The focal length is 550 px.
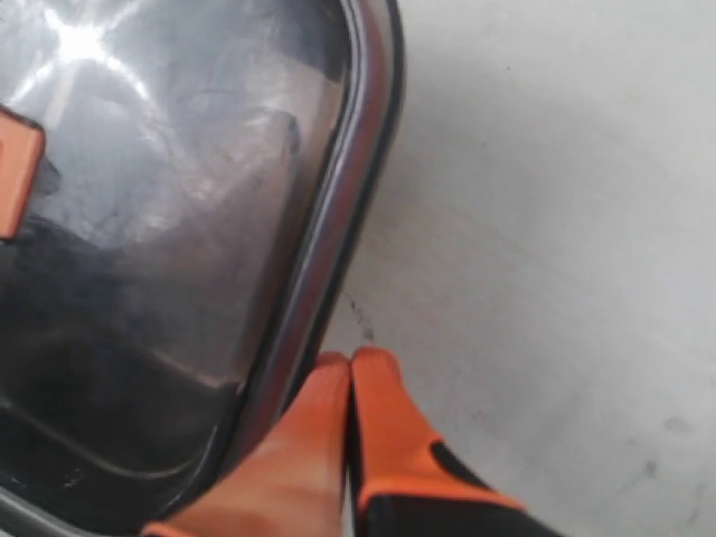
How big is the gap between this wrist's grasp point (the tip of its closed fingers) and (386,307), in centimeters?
6.3

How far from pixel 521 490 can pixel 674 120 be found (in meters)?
0.119

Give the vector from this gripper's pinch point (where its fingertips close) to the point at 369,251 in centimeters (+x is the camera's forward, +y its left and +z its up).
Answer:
(6.2, -0.5, 3.0)

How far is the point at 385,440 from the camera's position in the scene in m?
0.082

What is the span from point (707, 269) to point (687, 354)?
0.025 meters

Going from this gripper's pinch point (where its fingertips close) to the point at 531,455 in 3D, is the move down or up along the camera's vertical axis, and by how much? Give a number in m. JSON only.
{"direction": "down", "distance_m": 0.033}

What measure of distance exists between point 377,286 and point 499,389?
0.050 m

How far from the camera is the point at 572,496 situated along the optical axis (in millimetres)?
168

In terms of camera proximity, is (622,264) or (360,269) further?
(360,269)

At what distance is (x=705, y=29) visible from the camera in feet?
0.511

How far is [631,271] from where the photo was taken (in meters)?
0.162

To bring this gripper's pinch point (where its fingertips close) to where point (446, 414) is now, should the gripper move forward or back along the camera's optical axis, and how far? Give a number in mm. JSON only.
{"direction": "forward", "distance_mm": 57}

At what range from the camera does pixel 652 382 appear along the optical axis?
16.1cm

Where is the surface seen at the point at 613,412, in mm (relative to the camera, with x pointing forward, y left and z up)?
(164, -76, -49)

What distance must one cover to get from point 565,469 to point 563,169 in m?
0.091

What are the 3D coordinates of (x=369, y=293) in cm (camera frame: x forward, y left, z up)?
(18.3, -0.4, -1.6)

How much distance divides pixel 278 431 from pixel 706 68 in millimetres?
153

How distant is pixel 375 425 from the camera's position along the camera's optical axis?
3.39 inches

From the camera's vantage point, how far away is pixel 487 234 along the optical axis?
0.172 metres

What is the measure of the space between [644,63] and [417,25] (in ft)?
0.222

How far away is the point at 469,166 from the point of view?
0.173 metres

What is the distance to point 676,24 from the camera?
15.8cm

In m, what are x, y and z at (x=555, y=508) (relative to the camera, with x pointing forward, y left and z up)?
(0.169, -0.061, -0.080)
